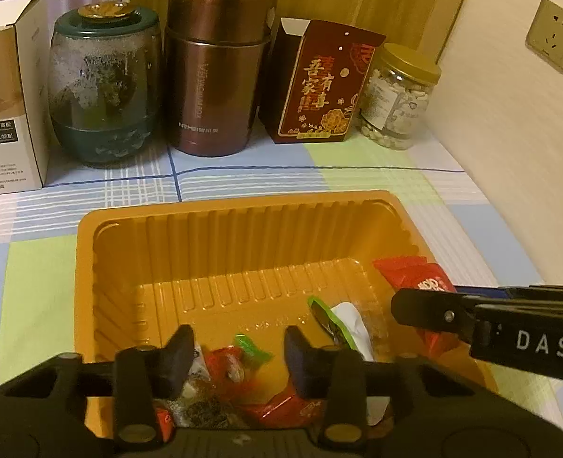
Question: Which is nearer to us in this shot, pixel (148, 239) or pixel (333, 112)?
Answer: Pixel (148, 239)

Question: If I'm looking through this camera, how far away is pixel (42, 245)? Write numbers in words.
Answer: Twenty-six centimetres

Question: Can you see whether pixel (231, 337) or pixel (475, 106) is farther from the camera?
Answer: Pixel (475, 106)

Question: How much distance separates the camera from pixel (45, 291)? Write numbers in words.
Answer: Twenty-four centimetres

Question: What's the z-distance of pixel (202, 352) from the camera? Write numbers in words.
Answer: Twenty-two centimetres

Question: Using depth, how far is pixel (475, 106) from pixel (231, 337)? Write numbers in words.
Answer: Fifty-two centimetres

